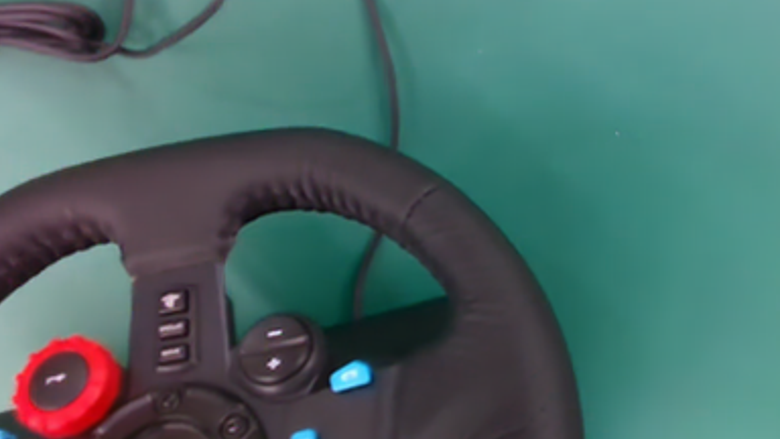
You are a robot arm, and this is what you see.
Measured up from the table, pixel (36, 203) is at 9.0 cm.
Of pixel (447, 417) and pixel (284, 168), pixel (447, 417) is higher.
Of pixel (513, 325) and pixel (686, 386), pixel (513, 325) is higher.
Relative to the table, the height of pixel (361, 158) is 10.6 cm.
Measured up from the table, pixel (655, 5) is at 0.0 cm.
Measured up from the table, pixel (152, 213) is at 9.5 cm.
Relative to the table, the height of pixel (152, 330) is 11.7 cm.
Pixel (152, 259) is 10.2 cm above the table.
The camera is 44.4 cm above the table.
